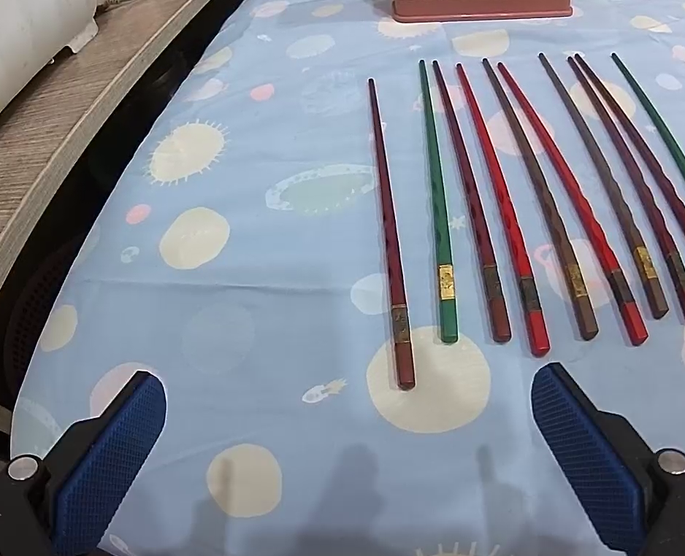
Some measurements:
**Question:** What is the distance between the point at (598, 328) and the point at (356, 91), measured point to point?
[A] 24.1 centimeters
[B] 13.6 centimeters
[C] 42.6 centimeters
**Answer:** [A] 24.1 centimeters

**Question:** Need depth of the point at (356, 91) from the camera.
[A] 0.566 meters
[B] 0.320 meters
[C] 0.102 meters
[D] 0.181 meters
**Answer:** [B] 0.320 meters

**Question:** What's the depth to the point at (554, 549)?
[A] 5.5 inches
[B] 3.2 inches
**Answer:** [A] 5.5 inches

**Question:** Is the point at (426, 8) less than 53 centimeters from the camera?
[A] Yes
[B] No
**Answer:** [A] Yes

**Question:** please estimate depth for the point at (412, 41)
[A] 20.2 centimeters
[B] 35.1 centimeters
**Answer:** [B] 35.1 centimeters

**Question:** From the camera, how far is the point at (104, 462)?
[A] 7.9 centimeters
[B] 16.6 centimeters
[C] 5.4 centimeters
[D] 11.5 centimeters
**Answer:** [A] 7.9 centimeters

